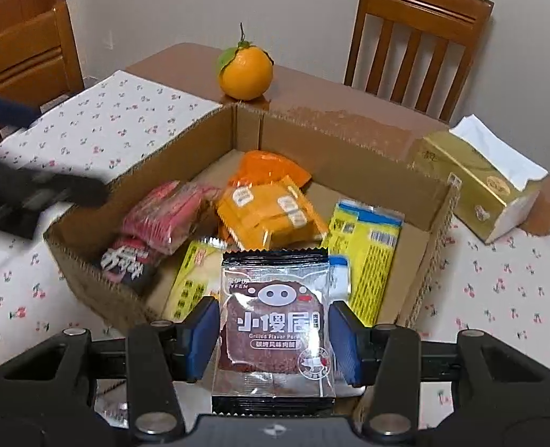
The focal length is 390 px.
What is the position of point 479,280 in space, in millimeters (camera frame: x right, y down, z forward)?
(205, 58, 359)

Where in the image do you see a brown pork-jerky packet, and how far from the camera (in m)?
(272,293), 0.147 m

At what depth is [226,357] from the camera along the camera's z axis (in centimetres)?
13.3

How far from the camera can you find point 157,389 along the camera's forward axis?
6.8cm

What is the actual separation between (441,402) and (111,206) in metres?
0.31

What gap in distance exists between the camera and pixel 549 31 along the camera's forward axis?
32.72 inches

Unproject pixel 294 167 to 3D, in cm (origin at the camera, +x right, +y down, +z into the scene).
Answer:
(2.0, -6.0, 41.9)

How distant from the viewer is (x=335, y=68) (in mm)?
1280

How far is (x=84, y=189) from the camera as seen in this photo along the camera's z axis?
17.5 centimetres

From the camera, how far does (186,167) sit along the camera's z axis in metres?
0.39

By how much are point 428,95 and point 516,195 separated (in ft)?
2.71

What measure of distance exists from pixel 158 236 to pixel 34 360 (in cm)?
22.6

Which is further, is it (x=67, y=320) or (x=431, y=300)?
(x=431, y=300)

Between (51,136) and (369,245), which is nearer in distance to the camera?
(369,245)

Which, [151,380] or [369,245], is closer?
[151,380]

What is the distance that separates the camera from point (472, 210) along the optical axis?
15.54 inches

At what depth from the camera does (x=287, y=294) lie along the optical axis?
0.15 metres
